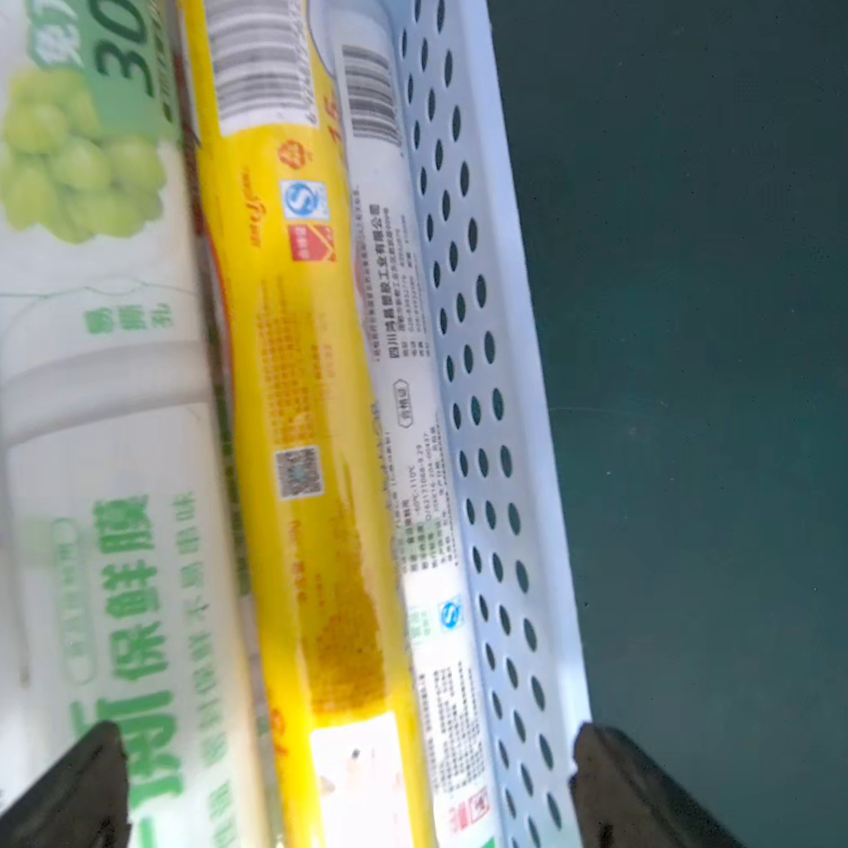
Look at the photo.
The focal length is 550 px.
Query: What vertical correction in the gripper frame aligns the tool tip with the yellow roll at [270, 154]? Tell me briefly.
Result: You'd move 3.5 inches up.
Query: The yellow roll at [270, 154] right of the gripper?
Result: no
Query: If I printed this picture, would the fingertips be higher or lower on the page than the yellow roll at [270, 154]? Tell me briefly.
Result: The fingertips are lower in the picture.
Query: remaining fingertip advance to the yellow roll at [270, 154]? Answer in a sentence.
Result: The forward offset of the yellow roll at [270, 154] from the gripper's fingertips along the gripper's axis is 3.4 inches.
